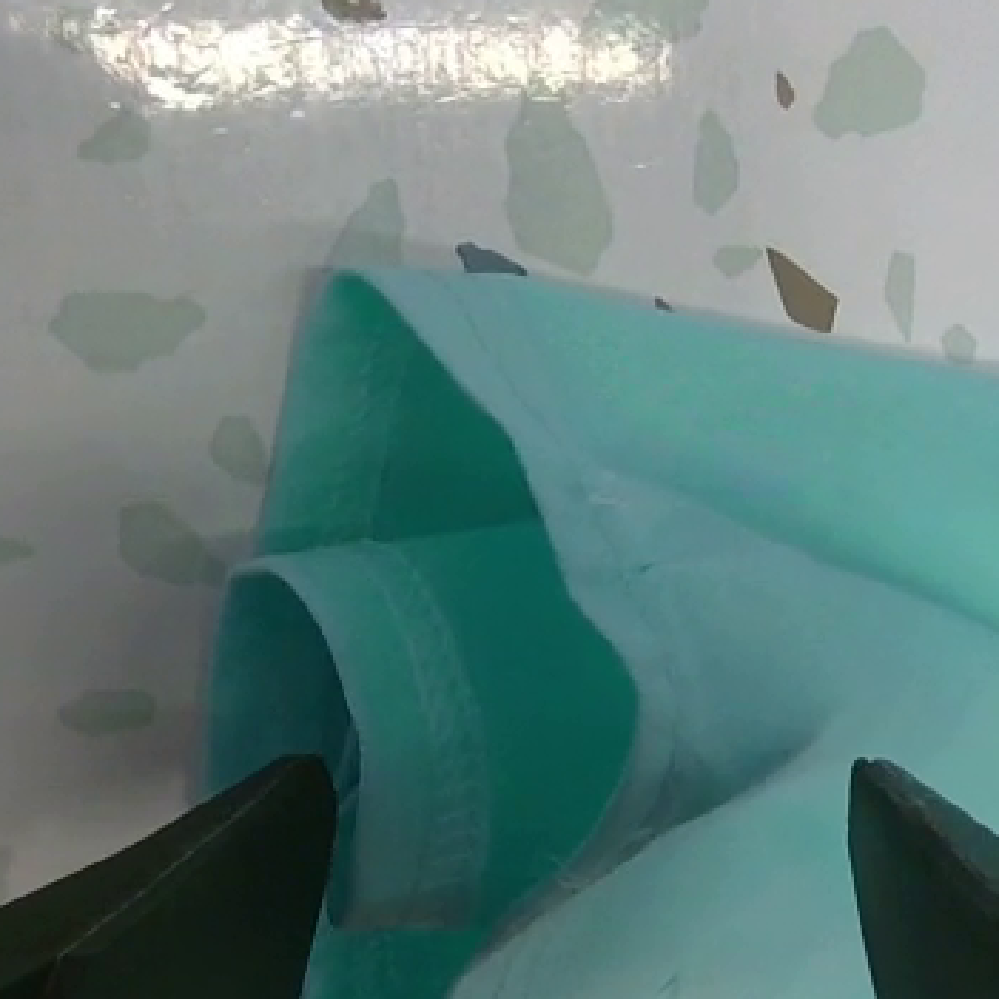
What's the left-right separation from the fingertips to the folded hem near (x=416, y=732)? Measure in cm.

2 cm to the left

